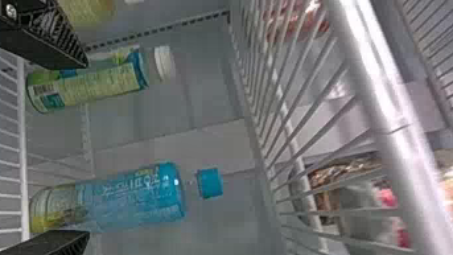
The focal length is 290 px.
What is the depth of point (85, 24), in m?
0.238
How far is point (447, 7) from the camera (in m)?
0.415
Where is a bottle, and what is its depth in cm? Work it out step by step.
Pixel: (128, 69)
Edges: (27, 93), (173, 59)
Span in the image = √((173 − 27)² + (93 − 59)²) = 150 px
True span ≈ 17.9 cm
Distance from the camera = focal length × true span / span in the image = 290 × 17.9 / 150 = 34.6 cm
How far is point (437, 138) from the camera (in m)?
0.435
